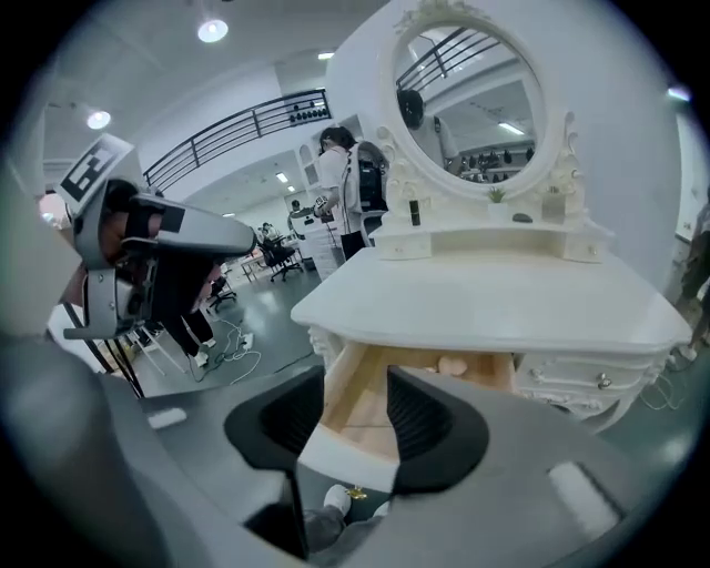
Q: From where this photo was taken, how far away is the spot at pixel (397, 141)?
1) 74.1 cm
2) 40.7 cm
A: 2)
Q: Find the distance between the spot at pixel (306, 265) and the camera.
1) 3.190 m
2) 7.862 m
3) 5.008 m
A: 1)
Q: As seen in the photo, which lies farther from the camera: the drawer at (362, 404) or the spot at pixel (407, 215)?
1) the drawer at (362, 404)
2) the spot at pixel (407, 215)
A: 2)
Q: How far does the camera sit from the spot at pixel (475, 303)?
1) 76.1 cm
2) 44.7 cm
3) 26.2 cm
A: 3)
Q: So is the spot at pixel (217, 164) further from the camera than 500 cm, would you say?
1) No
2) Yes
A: 1)
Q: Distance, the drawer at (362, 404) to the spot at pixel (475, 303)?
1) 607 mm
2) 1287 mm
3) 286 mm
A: 3)
